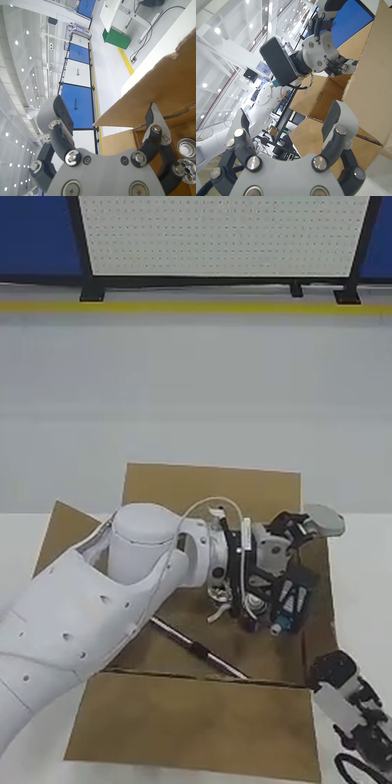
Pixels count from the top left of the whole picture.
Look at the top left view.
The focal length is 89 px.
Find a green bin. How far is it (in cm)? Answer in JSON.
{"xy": [117, 37], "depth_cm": 151.4}
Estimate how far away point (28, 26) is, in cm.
576.4
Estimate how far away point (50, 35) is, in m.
6.052
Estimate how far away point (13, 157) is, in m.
6.607
